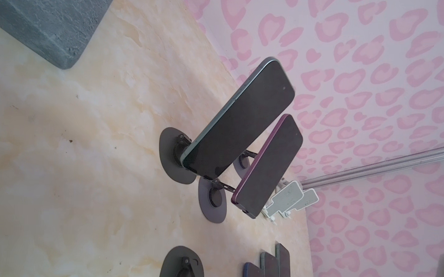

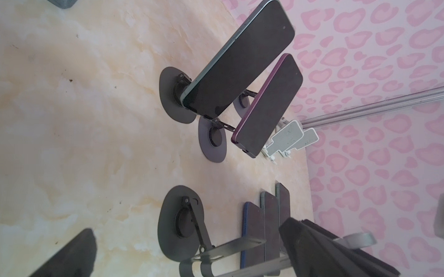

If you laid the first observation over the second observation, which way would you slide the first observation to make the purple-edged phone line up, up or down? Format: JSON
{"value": "up"}
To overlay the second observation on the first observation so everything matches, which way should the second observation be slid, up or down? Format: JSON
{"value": "down"}
